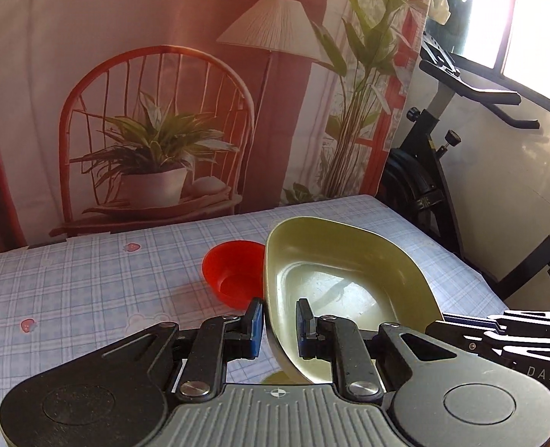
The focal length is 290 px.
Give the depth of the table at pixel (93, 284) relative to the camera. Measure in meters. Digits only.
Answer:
0.369
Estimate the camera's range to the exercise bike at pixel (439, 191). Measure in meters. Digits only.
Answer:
0.854
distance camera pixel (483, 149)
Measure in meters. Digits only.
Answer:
0.902
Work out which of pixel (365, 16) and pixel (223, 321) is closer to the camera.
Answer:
pixel (223, 321)
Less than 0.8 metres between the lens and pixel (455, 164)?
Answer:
no
